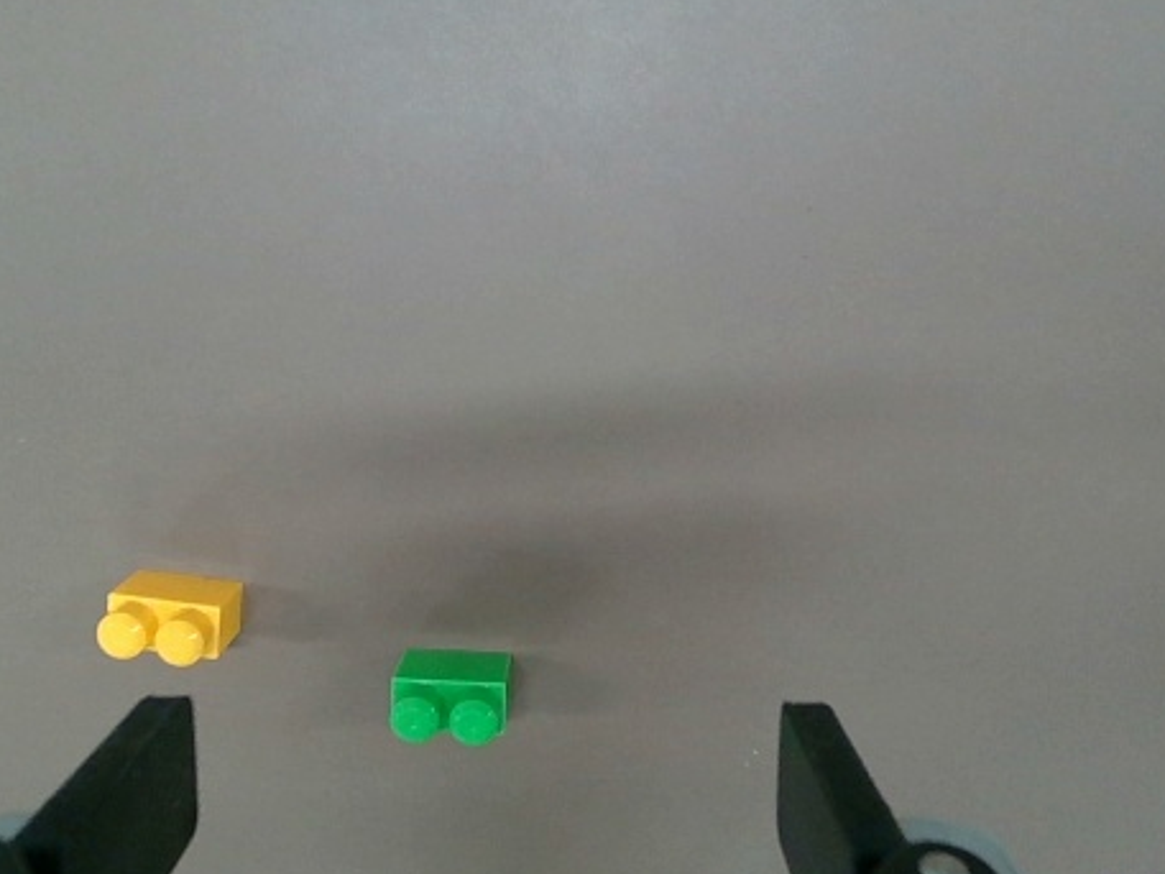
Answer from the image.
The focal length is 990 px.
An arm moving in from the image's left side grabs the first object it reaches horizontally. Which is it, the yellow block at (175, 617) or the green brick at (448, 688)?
the yellow block

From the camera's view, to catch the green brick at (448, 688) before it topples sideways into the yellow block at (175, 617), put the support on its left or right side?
left

